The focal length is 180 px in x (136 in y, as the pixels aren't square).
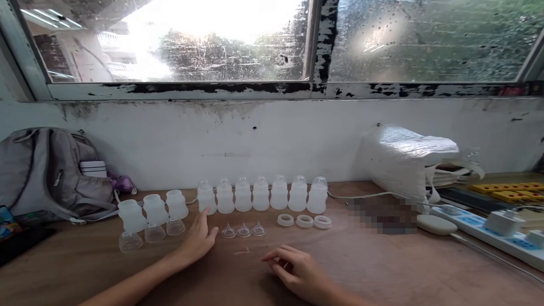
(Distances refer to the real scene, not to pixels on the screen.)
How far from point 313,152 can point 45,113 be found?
91.1cm

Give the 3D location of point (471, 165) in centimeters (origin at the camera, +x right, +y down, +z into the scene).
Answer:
(77.3, 7.4, 84.1)

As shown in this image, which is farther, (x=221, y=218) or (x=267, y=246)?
(x=221, y=218)

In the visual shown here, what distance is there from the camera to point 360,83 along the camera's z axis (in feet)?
2.529

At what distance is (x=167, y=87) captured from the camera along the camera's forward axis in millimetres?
570

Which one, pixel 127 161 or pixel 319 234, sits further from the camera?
pixel 127 161

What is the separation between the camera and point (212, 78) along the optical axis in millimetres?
614

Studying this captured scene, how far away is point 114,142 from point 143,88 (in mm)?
259

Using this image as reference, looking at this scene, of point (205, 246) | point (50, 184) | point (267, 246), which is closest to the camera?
point (205, 246)

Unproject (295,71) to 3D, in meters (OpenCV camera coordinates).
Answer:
(0.074, -0.362, 0.660)

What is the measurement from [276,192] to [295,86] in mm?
480

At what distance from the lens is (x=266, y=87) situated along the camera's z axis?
0.645 meters

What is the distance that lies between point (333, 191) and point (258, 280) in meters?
0.501

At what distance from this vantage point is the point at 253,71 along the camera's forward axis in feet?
2.071

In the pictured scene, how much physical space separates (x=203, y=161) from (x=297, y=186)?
36.3 centimetres

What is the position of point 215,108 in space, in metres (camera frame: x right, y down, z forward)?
(-0.188, -0.193, 0.591)

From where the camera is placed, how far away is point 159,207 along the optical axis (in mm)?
418

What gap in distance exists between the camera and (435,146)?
20.36 inches

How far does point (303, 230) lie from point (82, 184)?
2.159 feet

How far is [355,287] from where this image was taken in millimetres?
304

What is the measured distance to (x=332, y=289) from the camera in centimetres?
25.7

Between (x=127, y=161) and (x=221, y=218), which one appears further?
(x=127, y=161)

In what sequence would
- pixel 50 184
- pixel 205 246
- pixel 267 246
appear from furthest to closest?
pixel 50 184 > pixel 267 246 > pixel 205 246
